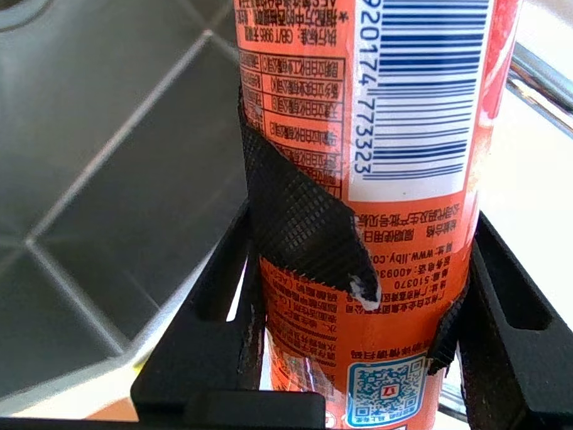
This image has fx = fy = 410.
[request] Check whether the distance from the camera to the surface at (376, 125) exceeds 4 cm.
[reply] yes
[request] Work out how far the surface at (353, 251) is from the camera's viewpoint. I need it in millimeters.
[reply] The distance from the camera to the surface at (353, 251) is 79 mm.
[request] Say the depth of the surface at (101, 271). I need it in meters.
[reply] Along the camera's viewing axis, the surface at (101, 271) is 0.54 m out.
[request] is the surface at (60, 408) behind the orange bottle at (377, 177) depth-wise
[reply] yes
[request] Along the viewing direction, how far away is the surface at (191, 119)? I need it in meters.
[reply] The distance between the lens and the surface at (191, 119) is 0.53 m.
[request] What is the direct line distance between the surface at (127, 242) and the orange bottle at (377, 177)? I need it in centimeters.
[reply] The distance from the surface at (127, 242) to the orange bottle at (377, 177) is 51 cm.
